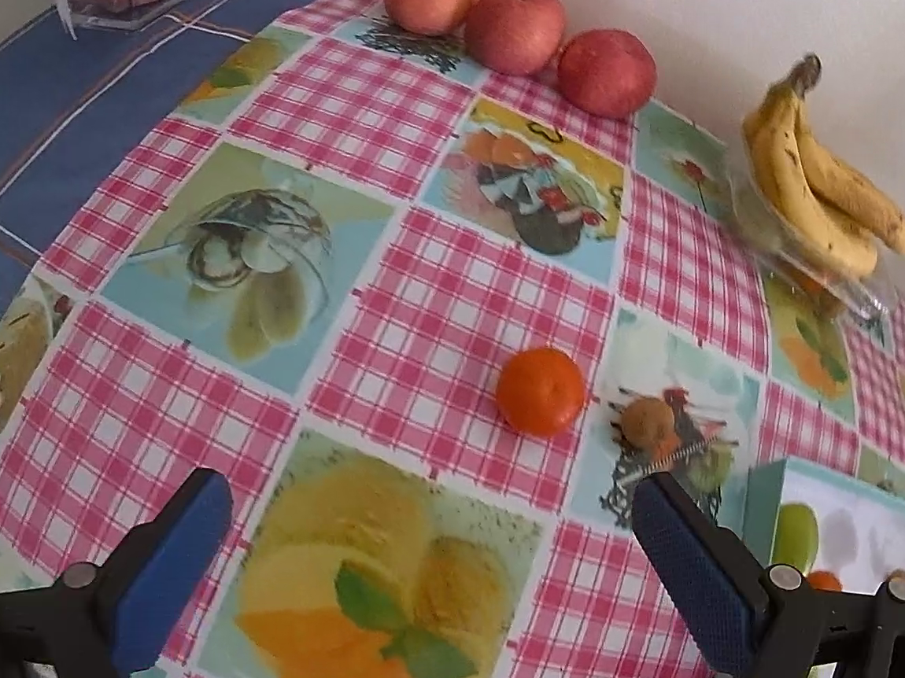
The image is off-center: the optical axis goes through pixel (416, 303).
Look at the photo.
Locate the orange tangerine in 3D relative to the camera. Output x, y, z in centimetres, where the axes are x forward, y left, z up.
(19.3, -4.6, -2.5)
